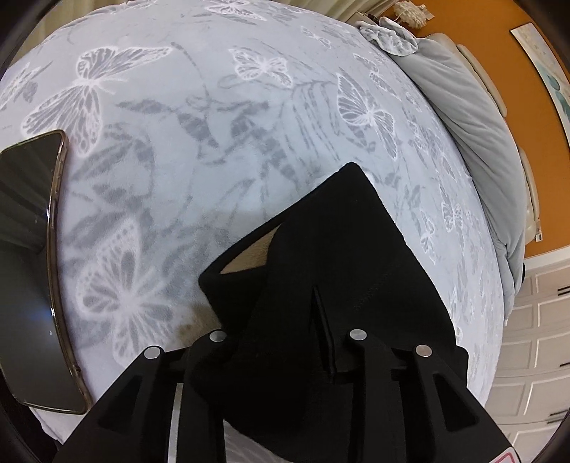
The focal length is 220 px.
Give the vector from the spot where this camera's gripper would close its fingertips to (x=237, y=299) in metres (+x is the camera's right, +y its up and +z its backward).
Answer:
(-0.024, 0.005, 0.025)

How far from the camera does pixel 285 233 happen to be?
0.126m

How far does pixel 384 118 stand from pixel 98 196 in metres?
0.346

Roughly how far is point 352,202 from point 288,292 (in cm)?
8.7

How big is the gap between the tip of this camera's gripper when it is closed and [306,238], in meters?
0.038

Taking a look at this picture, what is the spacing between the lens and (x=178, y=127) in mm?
118

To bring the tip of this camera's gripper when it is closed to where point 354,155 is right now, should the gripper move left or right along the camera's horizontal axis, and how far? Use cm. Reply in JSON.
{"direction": "right", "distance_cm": 6.7}

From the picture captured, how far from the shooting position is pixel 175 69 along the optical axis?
0.122 m

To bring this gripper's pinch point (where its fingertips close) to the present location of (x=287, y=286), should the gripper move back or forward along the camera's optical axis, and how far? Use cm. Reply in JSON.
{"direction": "back", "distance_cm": 2.7}

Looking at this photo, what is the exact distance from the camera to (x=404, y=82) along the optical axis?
460mm

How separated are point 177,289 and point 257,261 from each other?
0.045m

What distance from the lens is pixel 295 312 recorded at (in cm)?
9.3

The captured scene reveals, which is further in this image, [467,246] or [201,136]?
[467,246]

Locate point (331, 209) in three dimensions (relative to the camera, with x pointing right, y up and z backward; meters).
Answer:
(0.030, 0.020, -0.145)

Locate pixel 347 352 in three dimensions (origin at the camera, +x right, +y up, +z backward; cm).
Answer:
(2.2, -4.2, -7.2)

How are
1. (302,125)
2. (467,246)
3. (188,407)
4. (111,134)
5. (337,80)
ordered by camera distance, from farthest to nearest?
1. (467,246)
2. (337,80)
3. (302,125)
4. (111,134)
5. (188,407)

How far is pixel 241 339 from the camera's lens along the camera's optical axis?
7.7 centimetres

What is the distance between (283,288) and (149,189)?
90 millimetres

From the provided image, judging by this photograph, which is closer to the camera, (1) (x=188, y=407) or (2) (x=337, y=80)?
(1) (x=188, y=407)

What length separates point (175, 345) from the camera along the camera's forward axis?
0.310ft

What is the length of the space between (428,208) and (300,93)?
23.2 centimetres

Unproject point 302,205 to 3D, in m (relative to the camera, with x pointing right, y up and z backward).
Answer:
(0.010, 0.021, -0.138)

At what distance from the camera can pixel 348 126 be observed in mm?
207

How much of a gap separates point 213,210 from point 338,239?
3.21 inches

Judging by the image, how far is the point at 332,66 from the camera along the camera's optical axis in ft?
0.785

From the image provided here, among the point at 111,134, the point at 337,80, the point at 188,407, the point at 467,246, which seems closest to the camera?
the point at 188,407

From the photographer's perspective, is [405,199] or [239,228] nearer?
[239,228]
